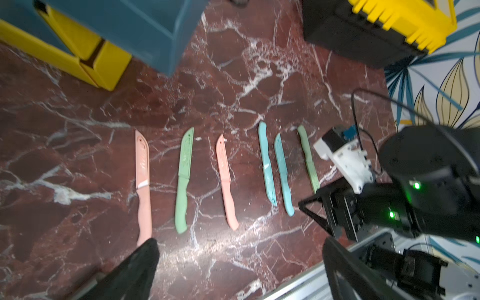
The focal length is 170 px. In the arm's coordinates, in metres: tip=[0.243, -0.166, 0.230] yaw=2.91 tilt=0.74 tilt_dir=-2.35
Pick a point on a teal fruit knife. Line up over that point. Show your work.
Teal fruit knife: at (279, 149)
Spot straight below the gripper: (185, 198)
Error right in the picture ≈ 0.201 m
Error up in the picture ≈ 0.090 m
Picture right, in the arm's axes = (cos(yaw), sin(yaw)) = (cos(2.91), sin(2.91)) = (-0.973, 0.230)
Picture up, in the arm's axes = (-sin(yaw), cos(yaw)) = (-0.230, -0.973)
Move = error right × picture right + error up × picture up = 0.201 × (-0.973, 0.230) + 0.090 × (-0.230, -0.973) = (-0.216, -0.041) m
Target = tip + move = (0.243, -0.166) + (-0.216, -0.041) = (0.027, -0.207) m
Distance to move = √((-0.216)² + (-0.041)²) = 0.220 m
Lined up already (within 0.02 m)? 0.220 ≥ 0.02, so no
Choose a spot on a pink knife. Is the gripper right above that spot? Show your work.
Pink knife: at (224, 170)
Spot straight below the gripper: (185, 198)
Error right in the picture ≈ 0.069 m
Error up in the picture ≈ 0.045 m
Picture right, in the arm's axes = (cos(yaw), sin(yaw)) = (cos(2.91), sin(2.91)) = (-0.973, 0.230)
Picture up, in the arm's axes = (-sin(yaw), cos(yaw)) = (-0.230, -0.973)
Move = error right × picture right + error up × picture up = 0.069 × (-0.973, 0.230) + 0.045 × (-0.230, -0.973) = (-0.077, -0.028) m
Target = tip + move = (0.243, -0.166) + (-0.077, -0.028) = (0.166, -0.194) m
Distance to move = √((-0.077)² + (-0.028)²) = 0.082 m
Lined up (within 0.02 m)? 0.082 ≥ 0.02, so no
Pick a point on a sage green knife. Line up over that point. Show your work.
Sage green knife: at (187, 140)
Spot straight below the gripper: (185, 198)
Error right in the picture ≈ -0.001 m
Error up in the picture ≈ 0.095 m
Picture right, in the arm's axes = (cos(yaw), sin(yaw)) = (cos(2.91), sin(2.91)) = (-0.973, 0.230)
Picture up, in the arm's axes = (-sin(yaw), cos(yaw)) = (-0.230, -0.973)
Move = error right × picture right + error up × picture up = -0.001 × (-0.973, 0.230) + 0.095 × (-0.230, -0.973) = (-0.021, -0.093) m
Target = tip + move = (0.243, -0.166) + (-0.021, -0.093) = (0.222, -0.259) m
Distance to move = √((-0.021)² + (-0.093)²) = 0.095 m
Lined up already (within 0.02 m)? 0.095 ≥ 0.02, so no
